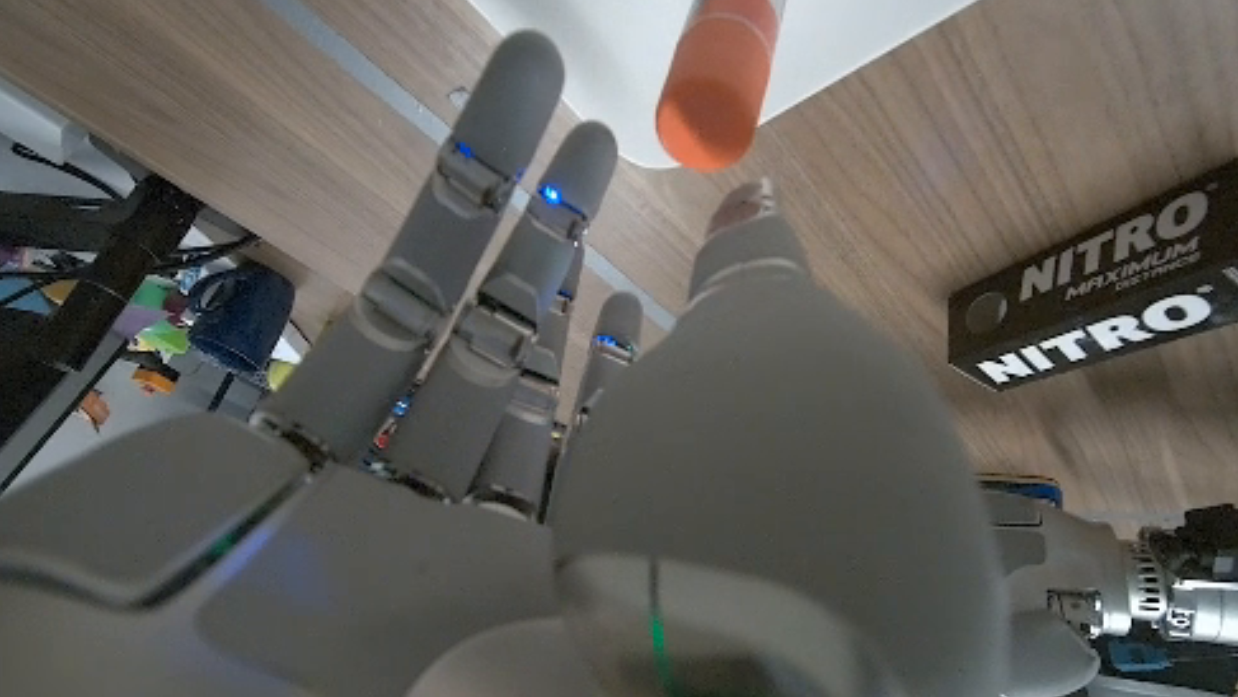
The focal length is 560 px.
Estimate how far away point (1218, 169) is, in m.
0.23
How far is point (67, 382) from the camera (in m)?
0.59
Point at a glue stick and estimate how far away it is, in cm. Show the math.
Pixel: (710, 103)
Edge pixels: (688, 22), (775, 42)
Span in the image = √((775 - 688)² + (42 - 22)²) = 89 px
Actual span ≈ 2.3 cm
Distance from the camera = focal length × actual span / span in the image = 560 × 2.3 / 89 = 14.5 cm
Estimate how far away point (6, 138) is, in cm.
56.3
